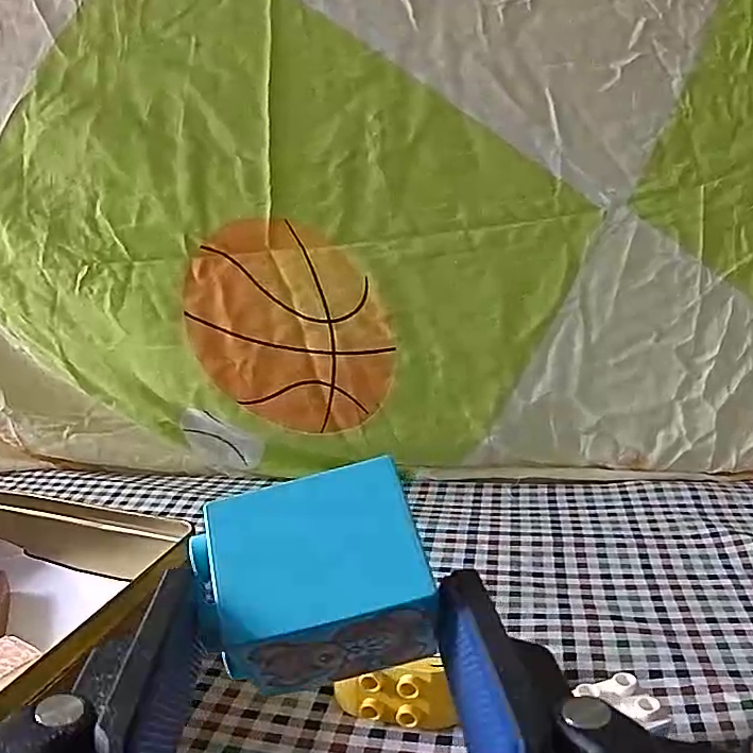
> To pick up the cyan toy brick, how wide is it across? Reply in plain English.
Around 3.7cm across.
